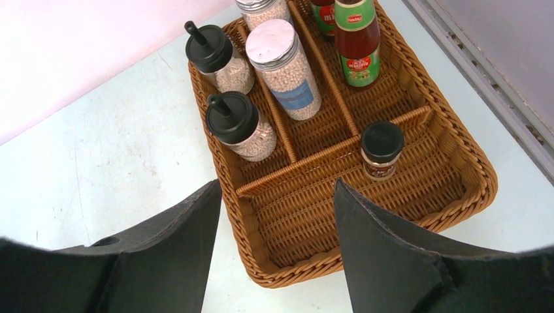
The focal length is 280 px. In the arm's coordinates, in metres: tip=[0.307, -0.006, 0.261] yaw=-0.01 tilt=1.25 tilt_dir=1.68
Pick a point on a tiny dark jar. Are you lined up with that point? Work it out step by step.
Tiny dark jar: at (381, 143)
Spot straight below the gripper: (339, 228)
Gap right in the picture ≈ 0.061 m
Gap up in the picture ≈ 0.070 m
Picture right, in the arm's axes = (cos(yaw), sin(yaw)) = (cos(-0.01), sin(-0.01)) = (1.000, -0.010)
Picture up, in the arm's axes = (-sin(yaw), cos(yaw)) = (0.010, 1.000)
Move = gap right × picture right + gap up × picture up = 0.061 × (1.000, -0.010) + 0.070 × (0.010, 1.000) = (0.062, 0.069) m
New position = tip + move = (0.307, -0.006) + (0.062, 0.069) = (0.369, 0.063) m
Length of the move = √(0.062² + 0.069²) = 0.093 m
Lined up (within 0.02 m)? 0.093 ≥ 0.02, so no
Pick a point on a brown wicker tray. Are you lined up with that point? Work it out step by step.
Brown wicker tray: at (441, 187)
Spot straight below the gripper: (339, 228)
Gap right in the picture ≈ 0.128 m
Gap up in the picture ≈ 0.043 m
Picture right, in the arm's axes = (cos(yaw), sin(yaw)) = (cos(-0.01), sin(-0.01)) = (1.000, -0.010)
Picture up, in the arm's axes = (-sin(yaw), cos(yaw)) = (0.010, 1.000)
Move = gap right × picture right + gap up × picture up = 0.128 × (1.000, -0.010) + 0.043 × (0.010, 1.000) = (0.128, 0.042) m
New position = tip + move = (0.307, -0.006) + (0.128, 0.042) = (0.435, 0.036) m
Length of the move = √(0.128² + 0.042²) = 0.135 m
Lined up (within 0.02 m)? 0.135 ≥ 0.02, so no
